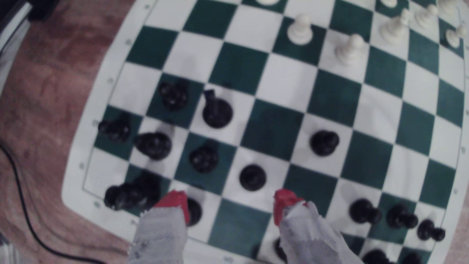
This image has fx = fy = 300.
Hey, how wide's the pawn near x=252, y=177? Something like 0.016m.
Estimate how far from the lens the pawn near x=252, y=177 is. Maybe 0.180m.
